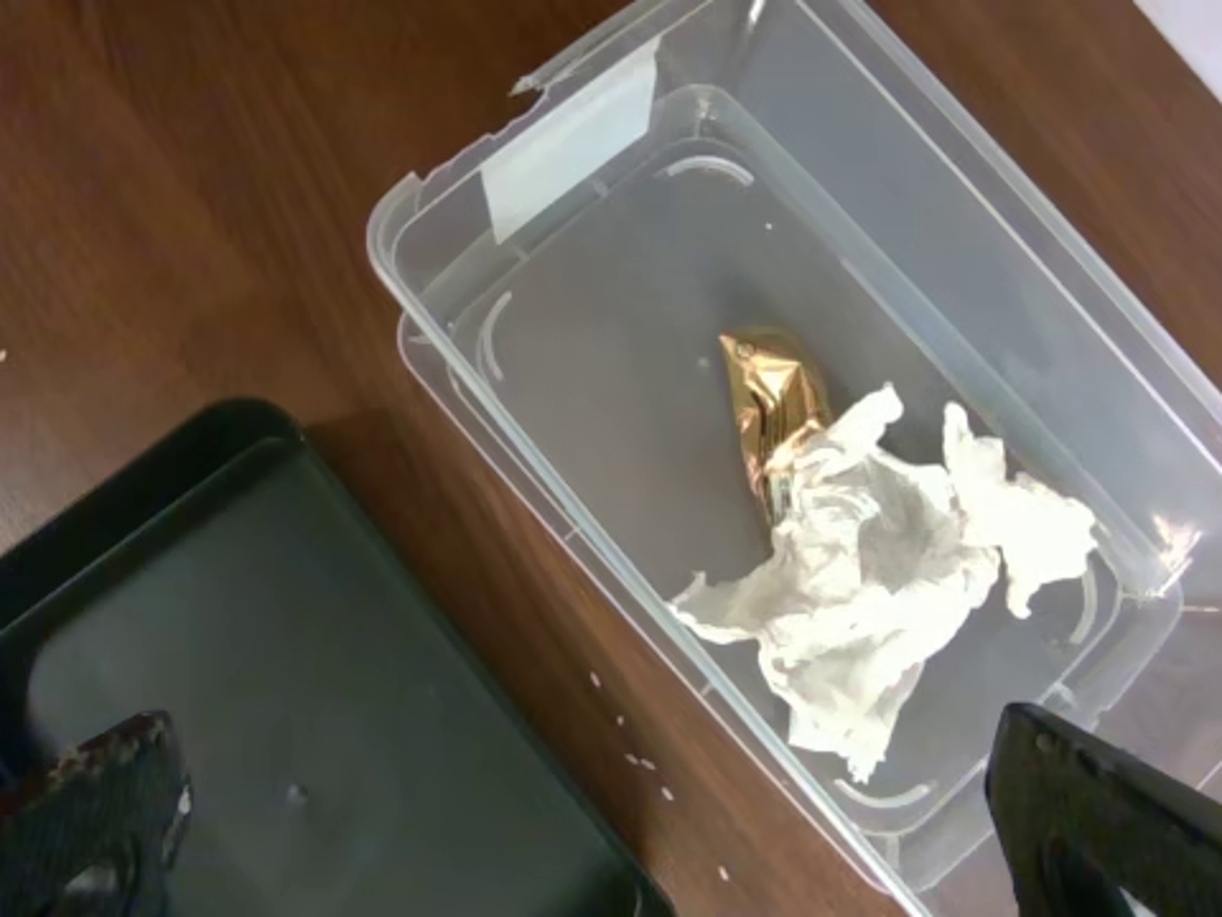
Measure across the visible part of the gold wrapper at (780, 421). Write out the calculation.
True span: about 3.9 cm
Endpoints: (739, 430), (829, 411)
Span in the image = sqrt((829 - 739)^2 + (430 - 411)^2) = 92 px
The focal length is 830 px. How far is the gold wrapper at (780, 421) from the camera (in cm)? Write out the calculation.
Depth = focal length * true span / span in the image = 830 * 3.9 / 92 = 35.2 cm
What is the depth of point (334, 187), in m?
0.37
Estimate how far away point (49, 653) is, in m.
0.33
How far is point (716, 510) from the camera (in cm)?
35.7
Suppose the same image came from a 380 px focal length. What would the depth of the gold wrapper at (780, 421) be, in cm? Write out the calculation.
Depth = focal length * true span / span in the image = 380 * 3.9 / 92 = 16.1 cm
